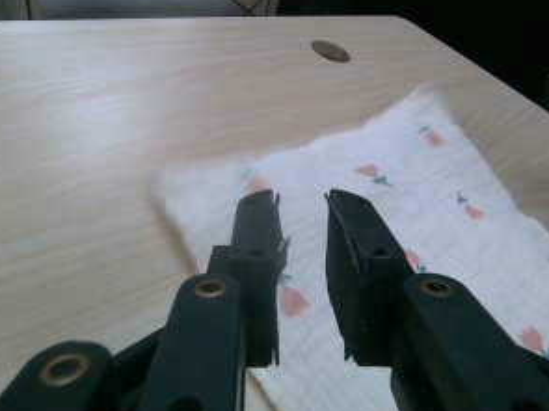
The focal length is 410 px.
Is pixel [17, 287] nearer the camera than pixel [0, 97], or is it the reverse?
Pixel [17, 287]
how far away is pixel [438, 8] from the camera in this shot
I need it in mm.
About 1054 mm
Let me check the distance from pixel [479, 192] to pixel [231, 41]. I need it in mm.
About 277 mm
